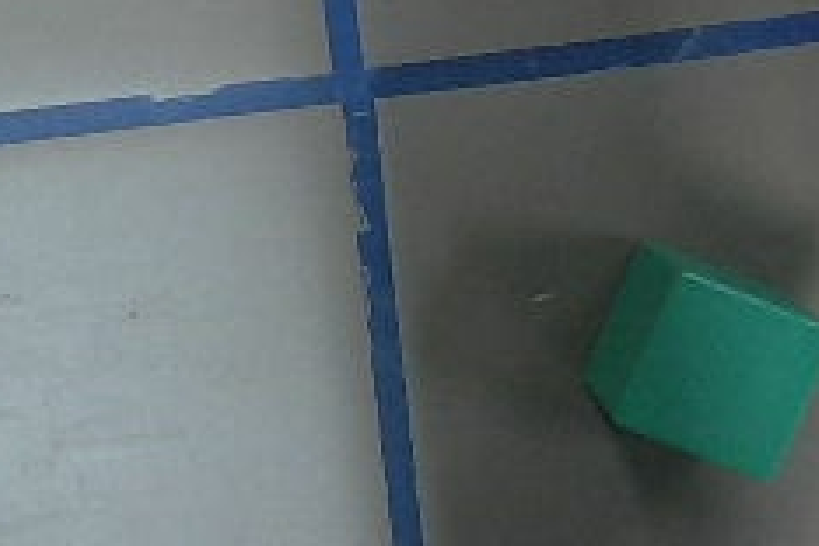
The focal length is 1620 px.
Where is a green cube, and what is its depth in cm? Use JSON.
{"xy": [712, 358], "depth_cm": 46.2}
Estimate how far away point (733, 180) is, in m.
0.508
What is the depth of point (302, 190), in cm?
51.3
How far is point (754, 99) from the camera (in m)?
0.504
